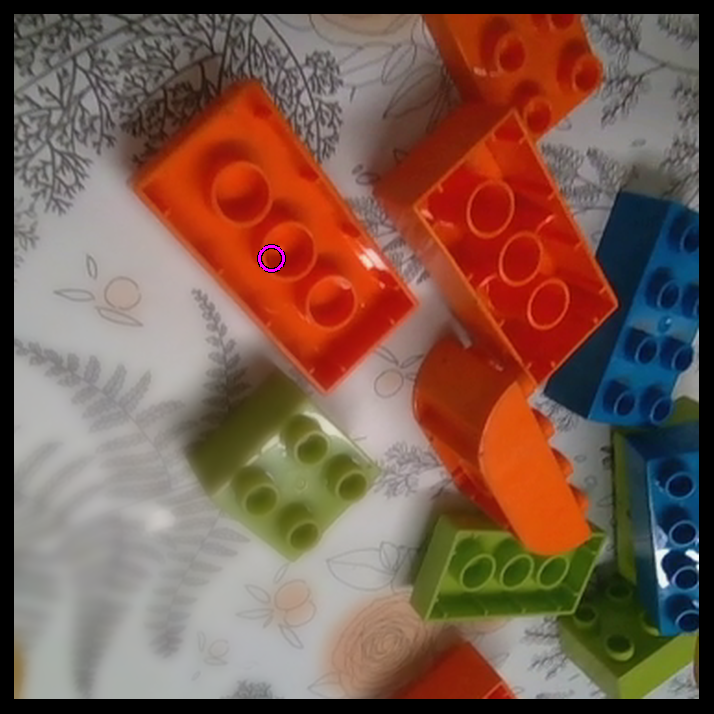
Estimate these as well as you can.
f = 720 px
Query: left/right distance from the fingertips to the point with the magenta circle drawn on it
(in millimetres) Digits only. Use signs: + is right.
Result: -18
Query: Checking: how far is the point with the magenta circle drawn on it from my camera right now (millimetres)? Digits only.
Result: 156
